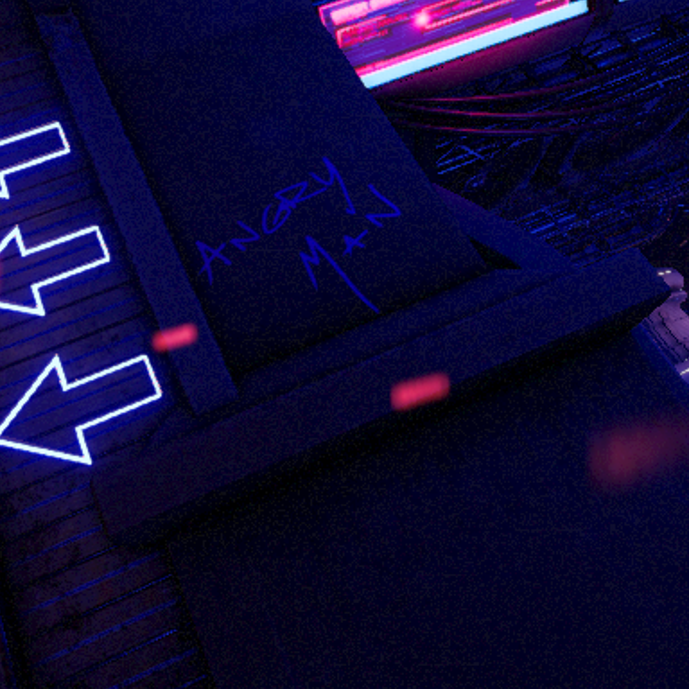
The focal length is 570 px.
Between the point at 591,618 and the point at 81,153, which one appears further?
the point at 81,153

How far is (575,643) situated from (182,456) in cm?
281

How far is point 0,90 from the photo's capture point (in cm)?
576

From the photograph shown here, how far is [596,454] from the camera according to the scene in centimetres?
435

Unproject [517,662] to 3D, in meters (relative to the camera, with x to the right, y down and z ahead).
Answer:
(1.07, 2.02, 3.73)

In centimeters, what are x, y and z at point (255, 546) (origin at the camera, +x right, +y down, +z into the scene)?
(-63, 139, 386)

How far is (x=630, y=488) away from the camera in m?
4.27

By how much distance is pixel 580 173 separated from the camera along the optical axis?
22.3 m

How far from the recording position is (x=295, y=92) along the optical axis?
617 cm

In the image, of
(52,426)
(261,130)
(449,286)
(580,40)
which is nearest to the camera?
(52,426)

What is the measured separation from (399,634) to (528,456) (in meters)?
1.54

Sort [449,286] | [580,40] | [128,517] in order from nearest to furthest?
[128,517], [449,286], [580,40]

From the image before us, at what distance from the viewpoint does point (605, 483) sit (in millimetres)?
4270

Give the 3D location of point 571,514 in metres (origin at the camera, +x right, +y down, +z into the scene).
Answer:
(1.54, 1.18, 4.16)

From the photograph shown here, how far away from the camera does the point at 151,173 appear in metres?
5.60

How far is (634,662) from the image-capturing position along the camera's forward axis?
381 centimetres

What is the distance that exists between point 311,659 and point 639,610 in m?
2.16

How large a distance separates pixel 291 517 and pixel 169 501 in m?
0.85

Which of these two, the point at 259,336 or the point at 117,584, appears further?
the point at 259,336

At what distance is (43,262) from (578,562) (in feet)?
16.3

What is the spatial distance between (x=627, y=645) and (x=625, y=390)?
5.78 ft

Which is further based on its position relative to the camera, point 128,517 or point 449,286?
point 449,286

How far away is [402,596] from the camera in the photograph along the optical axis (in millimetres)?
3823
